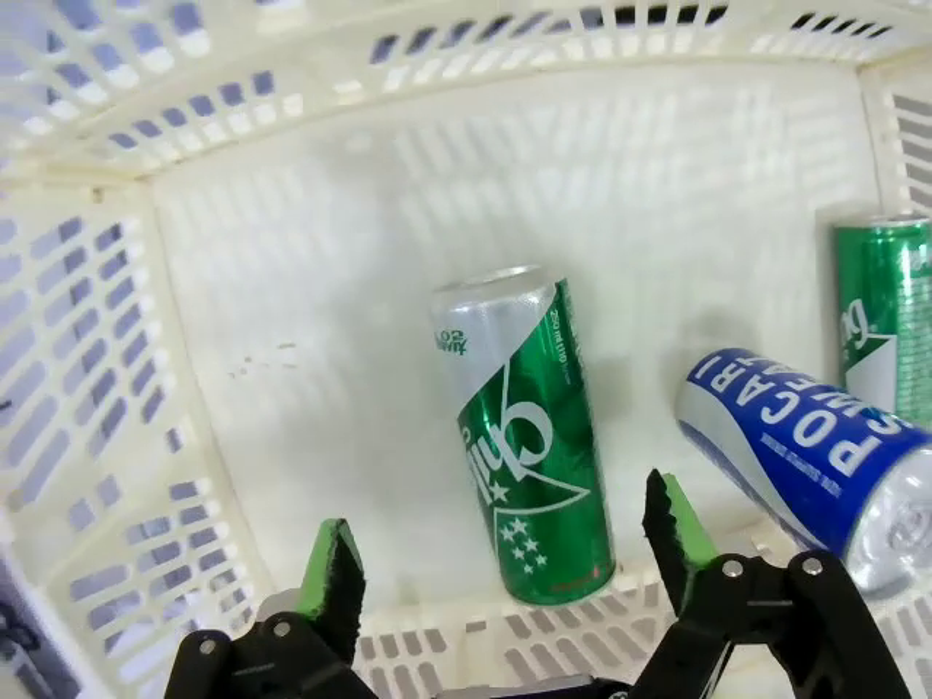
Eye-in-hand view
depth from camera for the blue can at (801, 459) Its depth is about 13.5 cm.
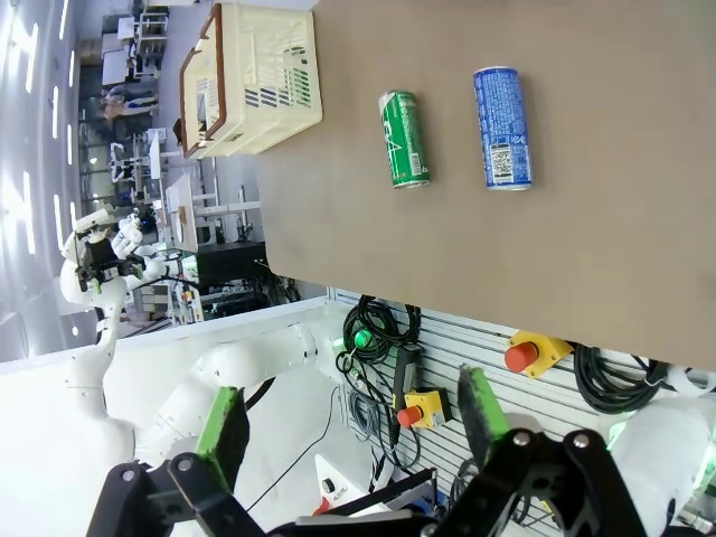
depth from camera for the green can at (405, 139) Its depth is about 52.1 cm.
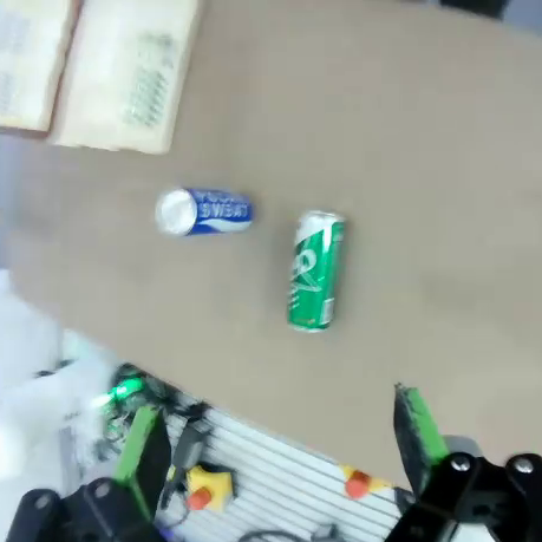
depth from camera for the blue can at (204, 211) Its depth is about 42.9 cm.
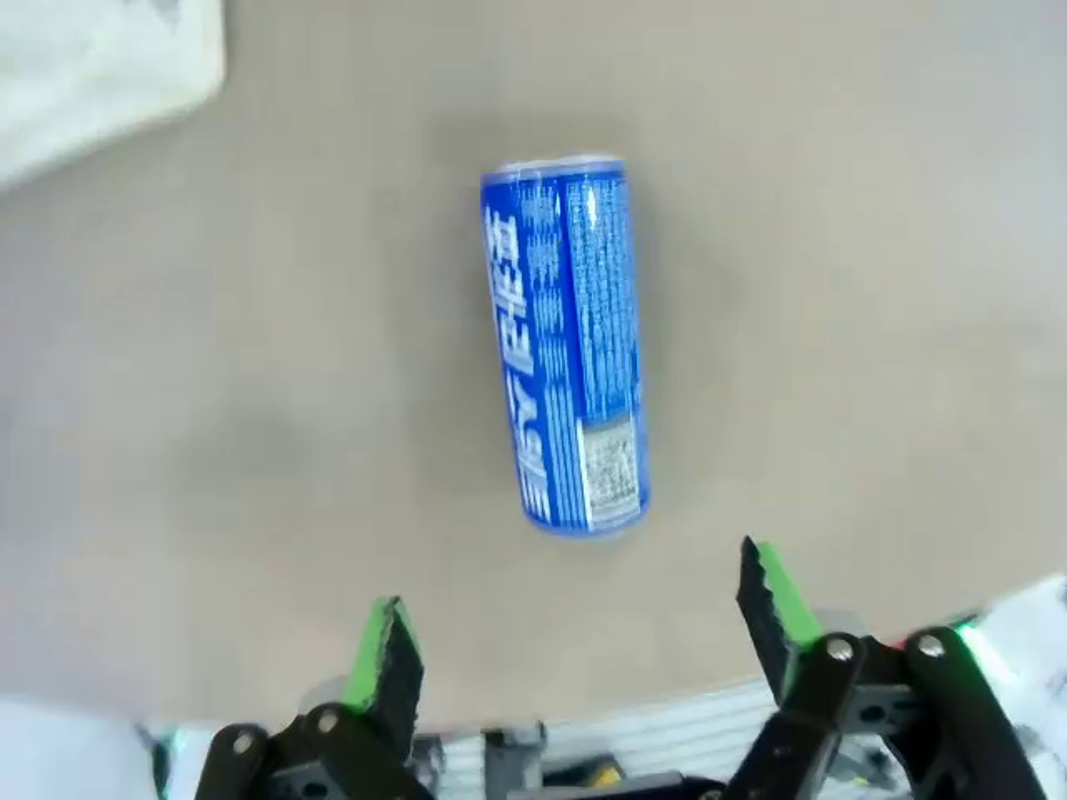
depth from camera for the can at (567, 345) Its depth is about 19.8 cm.
